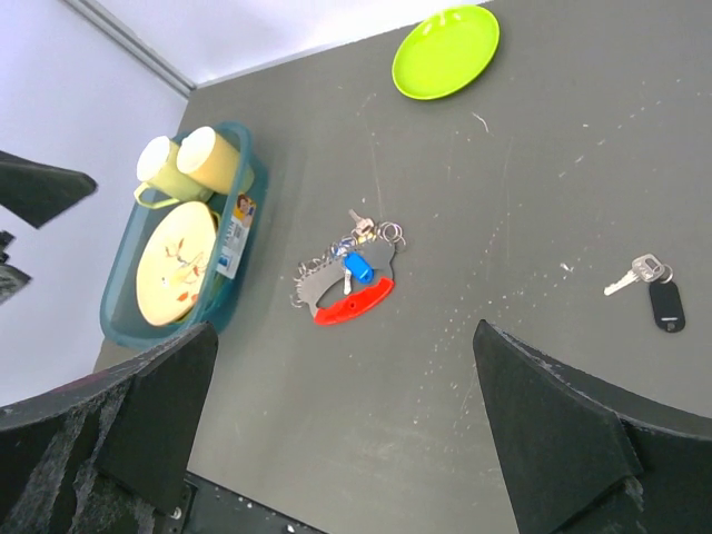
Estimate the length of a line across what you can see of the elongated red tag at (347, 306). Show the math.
Physical size ≈ 11.4 cm
Endpoints: (316, 322), (394, 285)
Size in the image = sqrt((394 - 316)^2 + (322 - 285)^2) = 86 px
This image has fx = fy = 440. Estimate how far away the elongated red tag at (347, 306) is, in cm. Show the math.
Distance = focal length * physical size / size in the image = 440 * 11.4 / 86 = 58.3 cm
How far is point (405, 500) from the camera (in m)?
0.438
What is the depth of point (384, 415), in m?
0.480
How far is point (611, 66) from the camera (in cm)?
47.8
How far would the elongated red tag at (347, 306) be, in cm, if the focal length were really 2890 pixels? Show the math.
Distance = focal length * physical size / size in the image = 2890 * 11.4 / 86 = 383.1 cm
